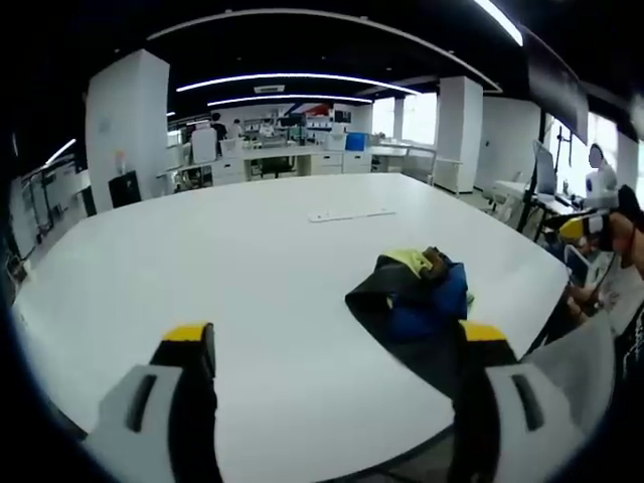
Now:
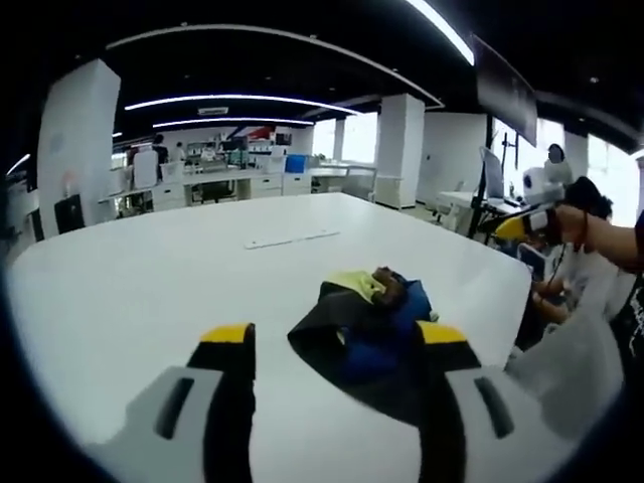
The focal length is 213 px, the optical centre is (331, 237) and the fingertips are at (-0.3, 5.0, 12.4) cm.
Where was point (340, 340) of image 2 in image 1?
[389, 304]
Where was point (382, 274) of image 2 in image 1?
[431, 253]
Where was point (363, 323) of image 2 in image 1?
[410, 294]
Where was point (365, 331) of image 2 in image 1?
[410, 300]
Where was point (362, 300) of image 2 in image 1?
[412, 273]
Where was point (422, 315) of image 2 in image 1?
[459, 294]
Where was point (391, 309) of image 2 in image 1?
[434, 284]
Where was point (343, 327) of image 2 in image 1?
[392, 293]
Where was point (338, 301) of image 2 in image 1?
[391, 272]
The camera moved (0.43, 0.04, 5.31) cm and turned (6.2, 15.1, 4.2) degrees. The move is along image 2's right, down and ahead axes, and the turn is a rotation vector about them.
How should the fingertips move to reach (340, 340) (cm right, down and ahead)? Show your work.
Match in image 1: (389, 304)
Lens distortion: too large to triangulate
Depth ≈ 26.9 cm
Right of the camera ≈ 1.2 cm
Down from the camera ≈ 14.1 cm
Offset = (right, down, depth) - fingertips = (1.2, 14.1, 26.9) - (-0.3, 5.0, 12.4) = (1.5, 9.1, 14.5) cm
If I closed now, would that point be between the fingertips? no
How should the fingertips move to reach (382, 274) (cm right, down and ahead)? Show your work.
Match in image 1: (431, 253)
Lens distortion: too large to triangulate
Depth ≈ 33.9 cm
Right of the camera ≈ 8.4 cm
Down from the camera ≈ 5.9 cm
Offset = (right, down, depth) - fingertips = (8.4, 5.9, 33.9) - (-0.3, 5.0, 12.4) = (8.7, 0.9, 21.5) cm
If I closed now, would that point be between the fingertips? no
